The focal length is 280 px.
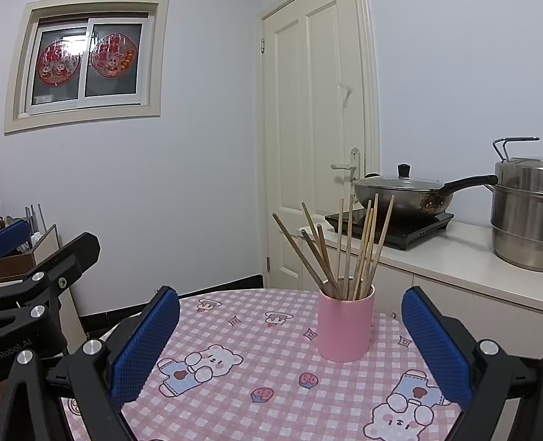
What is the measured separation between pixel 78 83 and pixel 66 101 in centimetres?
13.4

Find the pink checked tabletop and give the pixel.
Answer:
(273,409)

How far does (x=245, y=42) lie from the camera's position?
1.72 metres

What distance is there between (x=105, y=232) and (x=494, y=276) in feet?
5.90

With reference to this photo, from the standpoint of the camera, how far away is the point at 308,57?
4.470ft

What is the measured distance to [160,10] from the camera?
135.0 cm

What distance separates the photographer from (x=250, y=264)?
2059 mm

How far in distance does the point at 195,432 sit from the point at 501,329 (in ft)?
1.75

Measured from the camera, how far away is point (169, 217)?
1.69m

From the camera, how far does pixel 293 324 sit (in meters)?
0.48

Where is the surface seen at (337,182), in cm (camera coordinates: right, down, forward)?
(32.5, -18.5, 134.4)

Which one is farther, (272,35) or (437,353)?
(272,35)

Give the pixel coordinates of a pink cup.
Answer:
[344, 329]

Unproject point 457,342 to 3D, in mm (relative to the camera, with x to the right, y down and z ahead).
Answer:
(57, 39, 67)

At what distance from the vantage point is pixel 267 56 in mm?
1665

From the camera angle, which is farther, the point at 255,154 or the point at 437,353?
the point at 255,154

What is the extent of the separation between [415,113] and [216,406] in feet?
3.61

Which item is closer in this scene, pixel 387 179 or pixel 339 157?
pixel 387 179

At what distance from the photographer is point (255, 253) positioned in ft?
6.77
